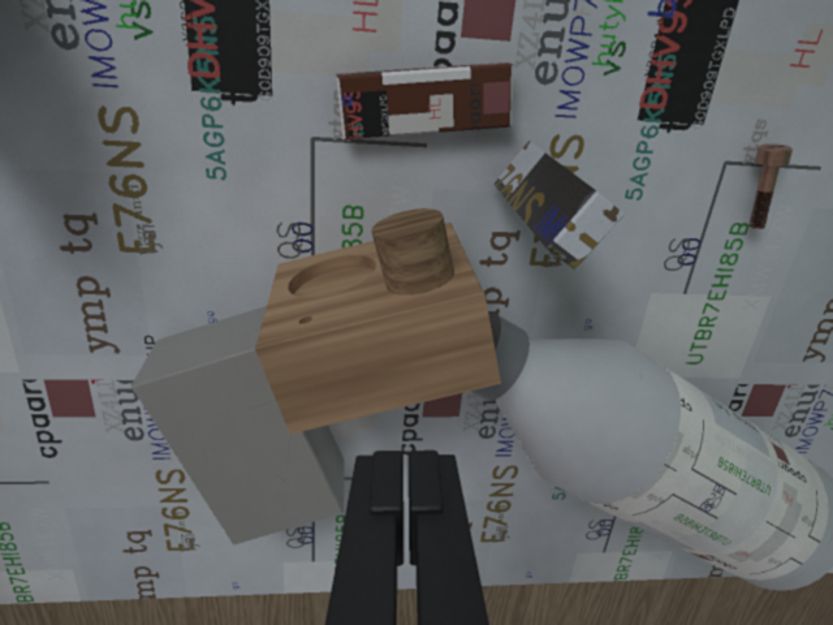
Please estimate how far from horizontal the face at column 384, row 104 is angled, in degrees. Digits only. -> 0
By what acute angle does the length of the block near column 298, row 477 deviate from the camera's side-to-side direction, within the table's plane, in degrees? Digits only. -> 74
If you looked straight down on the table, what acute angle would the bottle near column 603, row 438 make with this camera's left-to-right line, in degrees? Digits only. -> 35
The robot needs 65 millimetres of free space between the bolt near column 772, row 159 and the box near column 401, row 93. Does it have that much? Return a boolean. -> True
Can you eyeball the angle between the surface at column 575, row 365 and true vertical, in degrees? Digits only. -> 25
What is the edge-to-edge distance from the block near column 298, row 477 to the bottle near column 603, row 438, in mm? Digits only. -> 58
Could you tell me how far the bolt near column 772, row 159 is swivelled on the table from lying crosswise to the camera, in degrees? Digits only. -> 87
